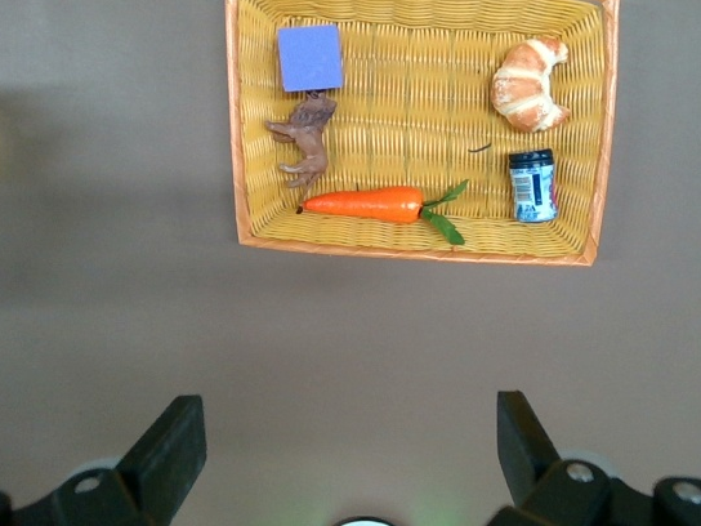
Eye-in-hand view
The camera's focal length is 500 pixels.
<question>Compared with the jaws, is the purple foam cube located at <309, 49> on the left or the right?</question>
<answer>left</answer>
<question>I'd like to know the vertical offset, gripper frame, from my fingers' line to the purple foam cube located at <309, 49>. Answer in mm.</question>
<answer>up by 189</answer>
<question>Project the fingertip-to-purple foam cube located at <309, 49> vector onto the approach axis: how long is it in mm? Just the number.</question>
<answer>362</answer>
